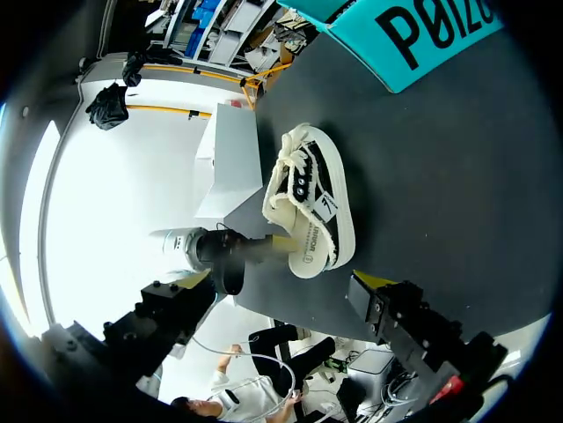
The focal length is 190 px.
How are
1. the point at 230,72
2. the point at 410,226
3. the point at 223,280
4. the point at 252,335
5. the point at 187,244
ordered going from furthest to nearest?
1. the point at 230,72
2. the point at 252,335
3. the point at 187,244
4. the point at 223,280
5. the point at 410,226

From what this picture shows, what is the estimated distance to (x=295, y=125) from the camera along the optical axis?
0.399m

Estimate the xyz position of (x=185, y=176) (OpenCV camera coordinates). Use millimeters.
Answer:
(-927, -314, 1565)

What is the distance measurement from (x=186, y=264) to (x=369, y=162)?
1.207ft

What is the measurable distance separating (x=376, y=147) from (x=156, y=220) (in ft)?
5.475

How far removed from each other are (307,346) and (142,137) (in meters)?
2.576

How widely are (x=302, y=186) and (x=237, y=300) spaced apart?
63.8cm

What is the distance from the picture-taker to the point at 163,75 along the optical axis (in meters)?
1.354

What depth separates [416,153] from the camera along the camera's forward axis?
188mm

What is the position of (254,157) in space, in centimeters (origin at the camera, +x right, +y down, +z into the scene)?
(-8.3, -15.4, 52.4)

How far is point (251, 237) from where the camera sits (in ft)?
1.882

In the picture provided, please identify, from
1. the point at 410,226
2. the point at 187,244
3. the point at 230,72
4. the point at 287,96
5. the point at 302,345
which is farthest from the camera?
the point at 230,72

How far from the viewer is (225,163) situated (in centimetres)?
46.2

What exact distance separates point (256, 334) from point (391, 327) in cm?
152.1

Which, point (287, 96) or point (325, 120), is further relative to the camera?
point (287, 96)

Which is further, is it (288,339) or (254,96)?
(254,96)

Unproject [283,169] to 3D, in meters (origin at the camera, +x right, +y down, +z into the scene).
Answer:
(0.001, -0.065, 0.295)

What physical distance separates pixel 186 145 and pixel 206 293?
6.291 feet

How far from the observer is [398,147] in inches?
8.24

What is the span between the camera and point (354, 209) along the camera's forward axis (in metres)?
0.275

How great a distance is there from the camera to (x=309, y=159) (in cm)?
27.9

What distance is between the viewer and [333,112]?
0.303 m

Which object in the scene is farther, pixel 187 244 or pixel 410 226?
pixel 187 244
